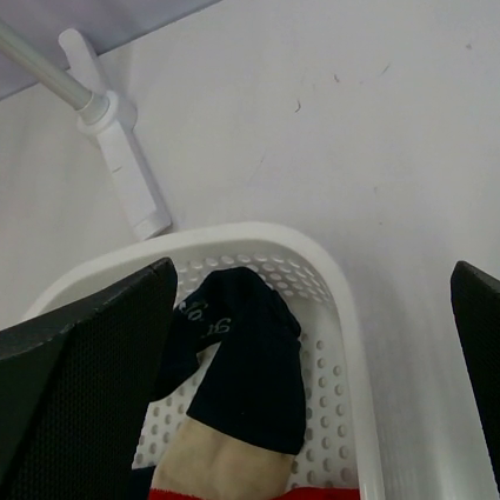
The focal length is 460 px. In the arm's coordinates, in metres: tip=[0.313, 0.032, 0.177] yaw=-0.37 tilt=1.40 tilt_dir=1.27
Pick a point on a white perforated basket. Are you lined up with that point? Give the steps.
White perforated basket: at (338, 457)
Spot straight below the gripper: (416, 369)
Offset right in the picture ≈ -0.050 m
Offset up in the picture ≈ -0.047 m
Picture right, in the arm's axes = (cos(yaw), sin(yaw)) = (cos(-0.37), sin(-0.37)) = (0.932, -0.362)
Picture up, in the arm's axes = (-sin(yaw), cos(yaw)) = (0.362, 0.932)
Move = offset right · picture right + offset up · picture up = -0.050 · (0.932, -0.362) + (-0.047) · (0.362, 0.932) = (-0.064, -0.026) m
Target = tip + move = (0.313, 0.032) + (-0.064, -0.026) = (0.249, 0.006) m
Length of the move = √((-0.064)² + (-0.026)²) = 0.069 m
Lined up (within 0.02 m)? 0.069 ≥ 0.02, so no
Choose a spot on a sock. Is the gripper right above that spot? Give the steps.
Sock: at (205, 315)
Spot straight below the gripper: (416, 369)
Offset right in the picture ≈ -0.120 m
Offset up in the picture ≈ 0.031 m
Picture right, in the arm's axes = (cos(yaw), sin(yaw)) = (cos(-0.37), sin(-0.37)) = (0.932, -0.362)
Picture up, in the arm's axes = (-sin(yaw), cos(yaw)) = (0.362, 0.932)
Move = offset right · picture right + offset up · picture up = -0.120 · (0.932, -0.362) + 0.031 · (0.362, 0.932) = (-0.101, 0.072) m
Target = tip + move = (0.313, 0.032) + (-0.101, 0.072) = (0.212, 0.104) m
Length of the move = √((-0.101)² + 0.072²) = 0.124 m
Lined up (within 0.02 m)? 0.124 ≥ 0.02, so no
